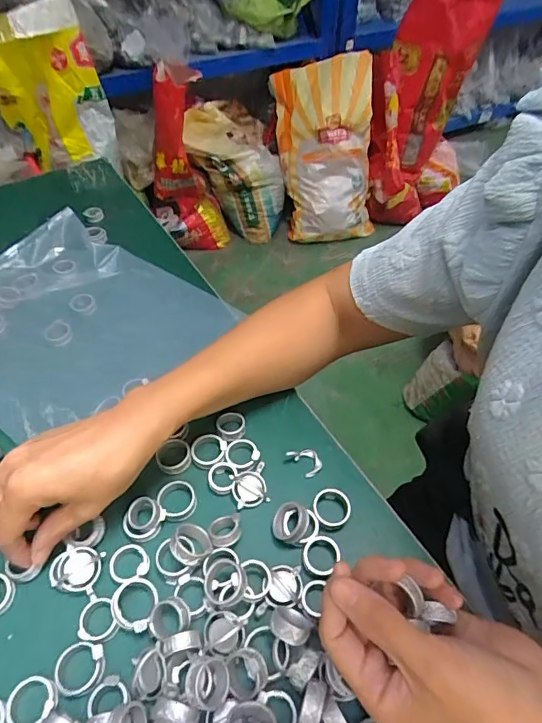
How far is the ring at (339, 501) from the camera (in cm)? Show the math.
Opposite edges: (331, 488), (331, 530)
True size ≈ 3.1 cm
Size in pixels = 530 - 488 = 42 px
Focal length ≈ 450 px
Distance from the camera = focal length · true size / size in pixels = 450 · 3.1 / 42 = 33.2 cm
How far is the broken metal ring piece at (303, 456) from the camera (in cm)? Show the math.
Opposite edges: (287, 451), (315, 476)
True size ≈ 2.9 cm
Size in pixels = √((315 - 287)² + (476 - 451)²) = 38 px
Distance from the camera = focal length · true size / size in pixels = 450 · 2.9 / 38 = 34.3 cm
